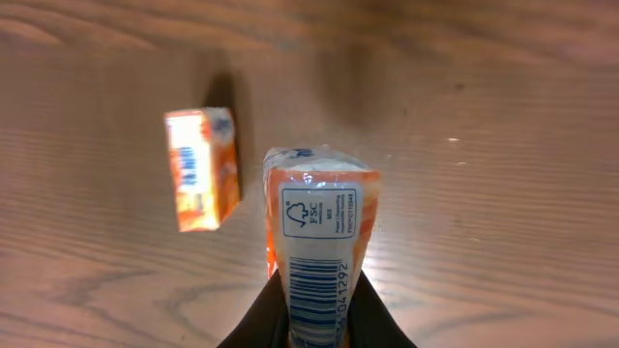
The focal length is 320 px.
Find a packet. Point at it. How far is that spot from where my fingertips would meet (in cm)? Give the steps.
Where the fingertips would meet: at (308, 285), depth ≈ 9.5 cm
Packet: at (200, 127), depth ≈ 18.2 cm
Forward = object depth - fingertip depth = 18.2 - 9.5 = 8.7 cm
Right of the fingertips ≈ -6.4 cm
Down from the fingertips ≈ -6.1 cm
Straight-line distance = sqrt(forward^2 + right^2 + down^2) = sqrt(8.7^2 + (-6.4)^2 + (-6.1)^2) = 12.4 cm
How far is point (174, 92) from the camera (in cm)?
23.3
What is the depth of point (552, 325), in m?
0.24
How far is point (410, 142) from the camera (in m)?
0.22
